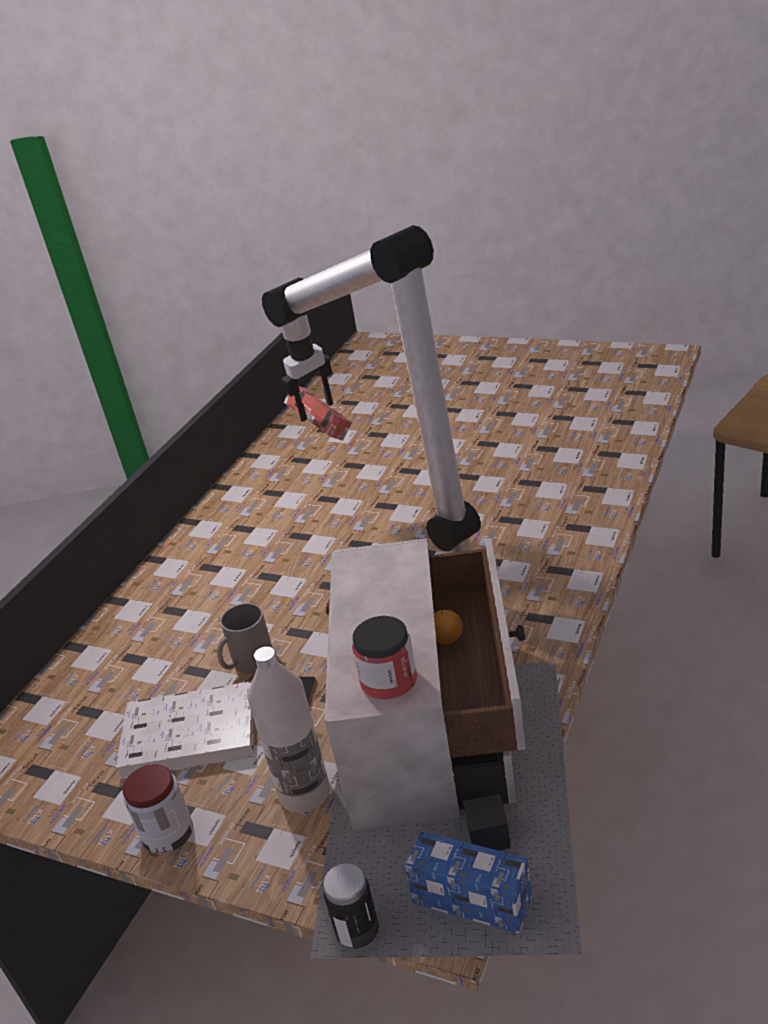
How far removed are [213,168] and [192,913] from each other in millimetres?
2420

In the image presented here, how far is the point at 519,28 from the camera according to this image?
11.077ft

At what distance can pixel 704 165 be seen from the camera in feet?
12.102

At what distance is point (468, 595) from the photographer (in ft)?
6.085

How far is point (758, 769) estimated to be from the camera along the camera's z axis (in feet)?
8.330

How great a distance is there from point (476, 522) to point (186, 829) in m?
0.747

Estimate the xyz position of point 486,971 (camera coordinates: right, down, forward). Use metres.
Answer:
(0.223, 0.998, 2.208)

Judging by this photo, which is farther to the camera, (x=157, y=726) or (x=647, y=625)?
(x=647, y=625)

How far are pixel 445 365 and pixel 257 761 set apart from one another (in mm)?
1489

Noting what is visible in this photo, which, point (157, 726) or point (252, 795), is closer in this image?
point (252, 795)

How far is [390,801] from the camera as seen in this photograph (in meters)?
1.583

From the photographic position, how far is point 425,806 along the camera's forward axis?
1591 millimetres

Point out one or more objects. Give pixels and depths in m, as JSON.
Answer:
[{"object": "box", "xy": [469, 881], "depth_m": 1.406}, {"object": "block", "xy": [487, 822], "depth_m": 1.523}]

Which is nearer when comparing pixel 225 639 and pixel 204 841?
pixel 204 841

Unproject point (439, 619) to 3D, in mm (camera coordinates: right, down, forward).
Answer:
(94, 183, 1729)

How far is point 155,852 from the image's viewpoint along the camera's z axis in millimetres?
1631

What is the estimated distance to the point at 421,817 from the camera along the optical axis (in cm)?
160.6

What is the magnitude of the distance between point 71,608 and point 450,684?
895 mm
